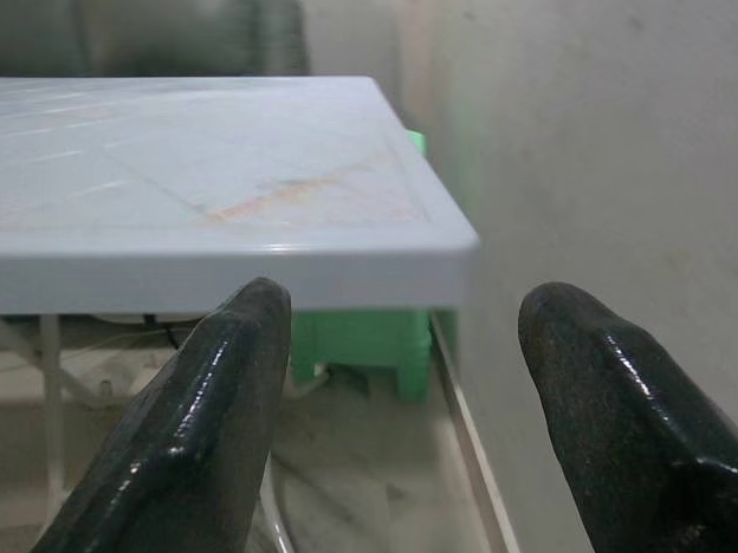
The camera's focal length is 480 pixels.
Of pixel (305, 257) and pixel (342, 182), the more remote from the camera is pixel (342, 182).
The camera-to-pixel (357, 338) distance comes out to 105.5 centimeters.
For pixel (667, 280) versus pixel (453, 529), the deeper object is pixel (453, 529).
